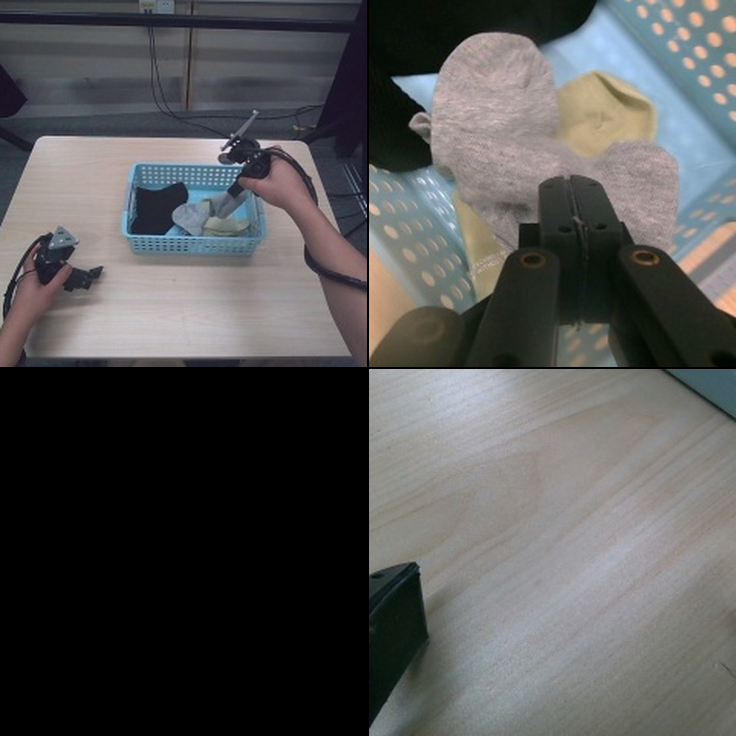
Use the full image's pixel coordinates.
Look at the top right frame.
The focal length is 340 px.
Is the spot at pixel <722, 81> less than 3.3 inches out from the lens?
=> no
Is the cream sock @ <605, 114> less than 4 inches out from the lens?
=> no
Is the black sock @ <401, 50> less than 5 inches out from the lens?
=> no
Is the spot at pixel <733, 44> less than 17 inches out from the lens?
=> yes
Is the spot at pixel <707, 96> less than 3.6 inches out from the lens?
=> no
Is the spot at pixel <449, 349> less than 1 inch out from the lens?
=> no
